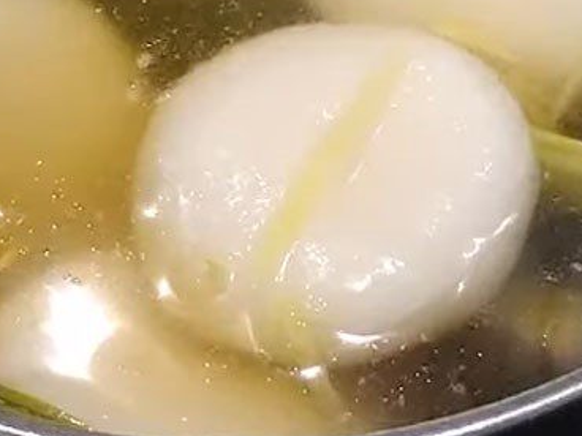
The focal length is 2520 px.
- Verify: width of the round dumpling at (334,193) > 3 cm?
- Yes.
